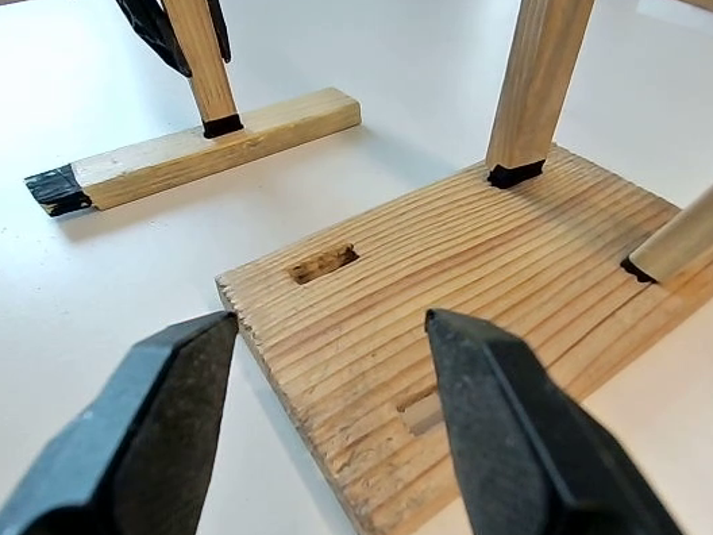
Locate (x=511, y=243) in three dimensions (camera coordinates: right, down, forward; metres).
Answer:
(0.072, -0.011, 0.195)

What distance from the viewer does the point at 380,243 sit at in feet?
0.646

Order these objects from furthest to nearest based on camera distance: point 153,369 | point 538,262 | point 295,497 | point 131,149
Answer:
point 131,149, point 538,262, point 295,497, point 153,369

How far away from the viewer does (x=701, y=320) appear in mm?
184

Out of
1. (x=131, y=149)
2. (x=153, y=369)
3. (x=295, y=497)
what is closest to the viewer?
(x=153, y=369)

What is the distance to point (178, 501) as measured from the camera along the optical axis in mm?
66

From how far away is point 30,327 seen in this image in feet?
0.633

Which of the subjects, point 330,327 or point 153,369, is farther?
point 330,327

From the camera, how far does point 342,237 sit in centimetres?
20.0

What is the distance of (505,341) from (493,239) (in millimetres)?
130

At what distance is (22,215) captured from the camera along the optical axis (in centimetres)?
25.5

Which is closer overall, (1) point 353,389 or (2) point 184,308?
(1) point 353,389

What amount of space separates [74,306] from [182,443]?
17.4 cm

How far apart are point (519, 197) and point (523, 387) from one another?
0.573ft

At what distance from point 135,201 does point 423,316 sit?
7.92 inches

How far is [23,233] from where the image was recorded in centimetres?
24.2

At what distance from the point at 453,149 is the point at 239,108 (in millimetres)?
174

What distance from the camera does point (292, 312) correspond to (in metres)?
0.169

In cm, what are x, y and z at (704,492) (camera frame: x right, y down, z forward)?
(11.9, 7.7, 13.6)

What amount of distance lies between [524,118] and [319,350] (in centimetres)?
15.2

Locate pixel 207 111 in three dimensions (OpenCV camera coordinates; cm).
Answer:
(-9.6, -9.9, 26.9)

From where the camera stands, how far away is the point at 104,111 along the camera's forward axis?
1.136 ft

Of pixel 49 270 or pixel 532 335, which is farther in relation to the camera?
pixel 49 270
